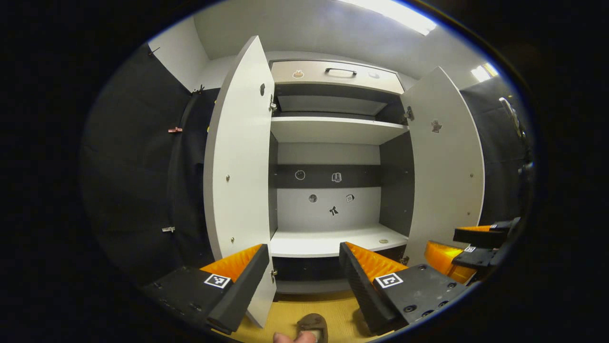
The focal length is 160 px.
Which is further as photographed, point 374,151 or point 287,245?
point 374,151

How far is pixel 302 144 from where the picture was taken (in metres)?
0.697

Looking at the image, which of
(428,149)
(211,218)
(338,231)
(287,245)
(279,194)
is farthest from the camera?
(279,194)

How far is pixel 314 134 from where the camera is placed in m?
0.574

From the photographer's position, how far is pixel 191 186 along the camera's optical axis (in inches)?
31.22

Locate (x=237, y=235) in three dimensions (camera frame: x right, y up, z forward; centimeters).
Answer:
(-10.0, -10.5, 19.6)

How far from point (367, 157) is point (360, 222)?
36.3cm

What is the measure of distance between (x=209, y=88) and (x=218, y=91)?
4.66 inches

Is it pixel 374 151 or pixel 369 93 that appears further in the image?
pixel 374 151

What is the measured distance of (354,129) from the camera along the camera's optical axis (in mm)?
503

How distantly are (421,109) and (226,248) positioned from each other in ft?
1.986

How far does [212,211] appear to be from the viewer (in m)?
0.142

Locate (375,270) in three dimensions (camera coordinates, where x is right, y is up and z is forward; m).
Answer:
(0.052, -0.081, 0.080)

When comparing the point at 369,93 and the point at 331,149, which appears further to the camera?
the point at 331,149

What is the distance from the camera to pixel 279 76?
43.7cm

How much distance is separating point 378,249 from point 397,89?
0.666 meters

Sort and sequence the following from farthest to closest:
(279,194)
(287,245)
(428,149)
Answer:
(279,194), (287,245), (428,149)

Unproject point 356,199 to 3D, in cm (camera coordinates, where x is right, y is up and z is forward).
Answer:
(24.7, -14.1, 67.9)

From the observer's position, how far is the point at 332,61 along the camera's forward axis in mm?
461

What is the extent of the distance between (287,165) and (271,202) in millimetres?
218

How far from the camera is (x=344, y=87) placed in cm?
45.3

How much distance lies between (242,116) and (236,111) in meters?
0.026

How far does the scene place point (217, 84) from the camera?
0.918 metres
